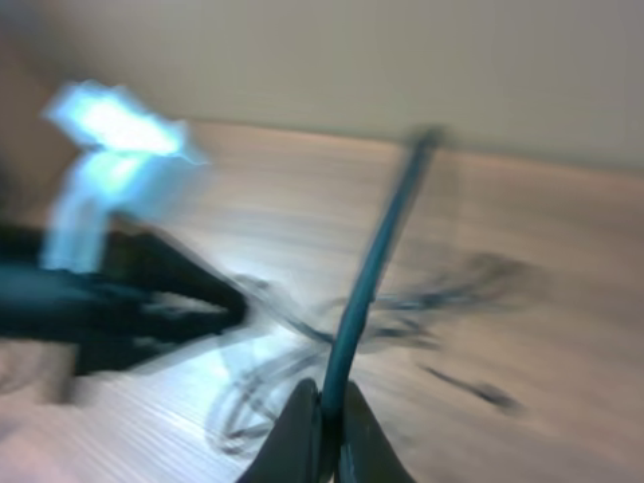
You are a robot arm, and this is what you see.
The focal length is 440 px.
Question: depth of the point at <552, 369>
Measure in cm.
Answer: That's 47.2 centimeters.

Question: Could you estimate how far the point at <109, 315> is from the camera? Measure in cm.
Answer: Estimated at 18.5 centimeters.

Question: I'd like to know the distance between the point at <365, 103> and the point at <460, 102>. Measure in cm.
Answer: Somewhere around 15.2 centimeters.

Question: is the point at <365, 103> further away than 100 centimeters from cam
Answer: No.

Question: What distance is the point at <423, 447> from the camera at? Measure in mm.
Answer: Approximately 457 millimeters.

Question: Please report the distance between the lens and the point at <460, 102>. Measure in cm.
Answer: Around 62.6 centimeters.

